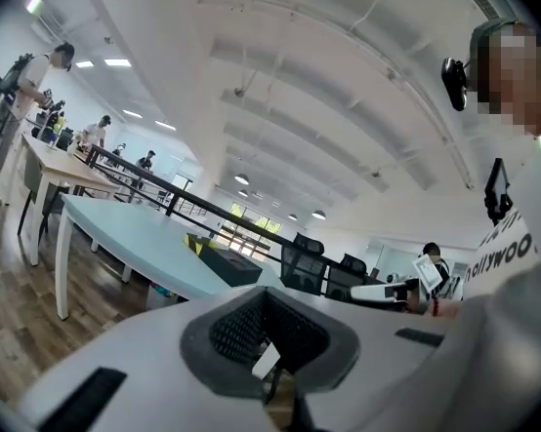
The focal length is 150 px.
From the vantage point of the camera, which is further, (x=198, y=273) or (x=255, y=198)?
(x=255, y=198)

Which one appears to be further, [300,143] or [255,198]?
[255,198]

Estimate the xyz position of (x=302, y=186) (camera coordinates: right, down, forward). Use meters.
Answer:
(1.301, -1.202, 5.914)

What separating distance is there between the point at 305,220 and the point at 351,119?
18.638 feet

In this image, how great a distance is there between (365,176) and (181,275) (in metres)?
4.786

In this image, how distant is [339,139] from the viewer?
3.238m

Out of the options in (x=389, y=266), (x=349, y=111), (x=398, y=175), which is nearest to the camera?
(x=349, y=111)

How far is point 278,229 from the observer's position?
780.3cm

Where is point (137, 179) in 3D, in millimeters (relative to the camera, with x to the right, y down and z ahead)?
(-2675, -741, 2298)

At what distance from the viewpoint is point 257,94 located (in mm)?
2821

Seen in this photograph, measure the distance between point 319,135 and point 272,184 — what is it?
11.752 ft

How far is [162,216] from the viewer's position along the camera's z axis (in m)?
1.014

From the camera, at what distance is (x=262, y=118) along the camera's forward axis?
340.0cm

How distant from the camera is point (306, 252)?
1.366 m

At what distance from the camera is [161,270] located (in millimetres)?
403

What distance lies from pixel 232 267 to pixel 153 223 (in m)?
0.624

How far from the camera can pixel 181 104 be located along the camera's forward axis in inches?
88.01

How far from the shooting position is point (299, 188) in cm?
613.5

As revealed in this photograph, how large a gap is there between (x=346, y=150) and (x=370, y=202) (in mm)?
2199

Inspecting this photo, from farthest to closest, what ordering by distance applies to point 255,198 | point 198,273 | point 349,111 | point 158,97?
point 255,198
point 349,111
point 158,97
point 198,273

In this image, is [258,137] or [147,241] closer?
[147,241]

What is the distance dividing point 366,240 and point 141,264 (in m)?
5.696

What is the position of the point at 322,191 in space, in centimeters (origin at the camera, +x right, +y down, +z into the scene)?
(206.2, -96.6, 562.0)
